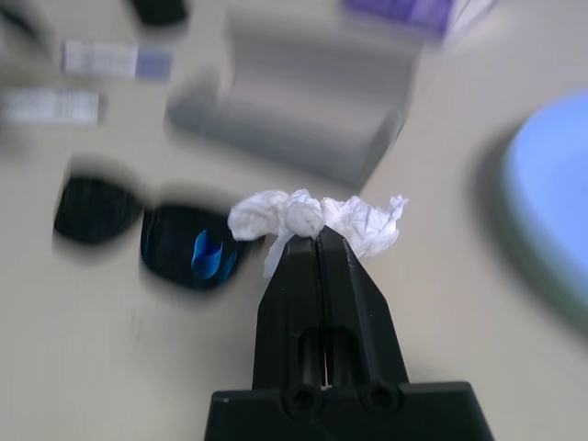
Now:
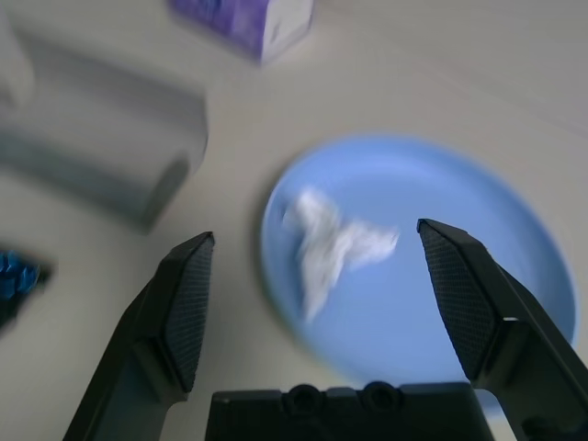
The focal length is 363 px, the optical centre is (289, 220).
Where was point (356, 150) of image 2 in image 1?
out of view
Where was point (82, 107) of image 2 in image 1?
[278, 92]
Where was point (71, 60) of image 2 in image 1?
[262, 58]
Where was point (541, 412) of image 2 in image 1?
on the gripper
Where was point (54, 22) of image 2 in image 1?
[245, 32]
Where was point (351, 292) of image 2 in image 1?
out of view
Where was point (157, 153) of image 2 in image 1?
[356, 125]
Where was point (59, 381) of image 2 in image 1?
hidden
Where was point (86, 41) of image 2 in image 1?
[273, 43]
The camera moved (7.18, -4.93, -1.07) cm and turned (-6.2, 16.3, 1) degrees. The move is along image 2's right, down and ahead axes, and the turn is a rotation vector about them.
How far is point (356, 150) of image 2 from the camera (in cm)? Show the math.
Same point in image 1: out of view, so can't triangulate
Estimated depth ≈ 26.8 cm
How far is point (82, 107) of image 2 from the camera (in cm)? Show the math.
Same point in image 1: (278, 92)
Lens distortion: small
With the camera's turn undone = (278, 92) rotated by (6.2, -16.3, -1) degrees = (165, 38)
Disparity in x = 165 - 82 = 83 px
Pixels from centre = 165 - 289 = -124 px
Depth = (focal length · move right - pixels from centre · move ahead) / disparity = (363 · 7.18 - (-124) · (-1.07)) / 83 = (2606.34 - 132.68) / 83 = 2473.66 / 83 = 29.8 cm
